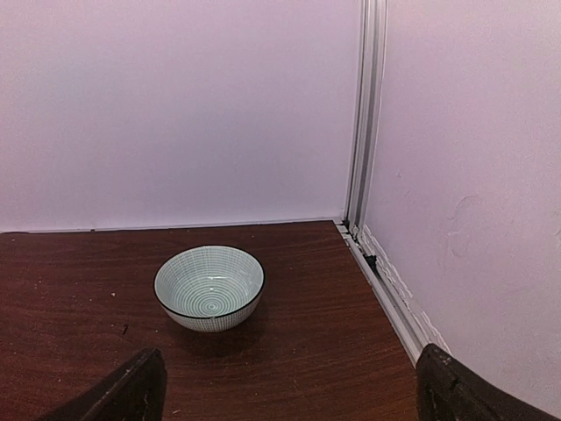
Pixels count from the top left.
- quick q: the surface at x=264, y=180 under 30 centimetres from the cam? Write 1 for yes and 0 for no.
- 0
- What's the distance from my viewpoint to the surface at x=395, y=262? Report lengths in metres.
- 0.423 metres.
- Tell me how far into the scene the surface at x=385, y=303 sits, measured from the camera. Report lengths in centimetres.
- It's 33.6 centimetres away.
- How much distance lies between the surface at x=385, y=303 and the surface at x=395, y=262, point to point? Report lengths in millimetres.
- About 103 millimetres.
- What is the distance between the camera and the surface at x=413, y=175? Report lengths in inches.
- Roughly 14.4 inches from the viewpoint.
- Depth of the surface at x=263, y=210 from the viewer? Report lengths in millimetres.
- Around 516 millimetres.
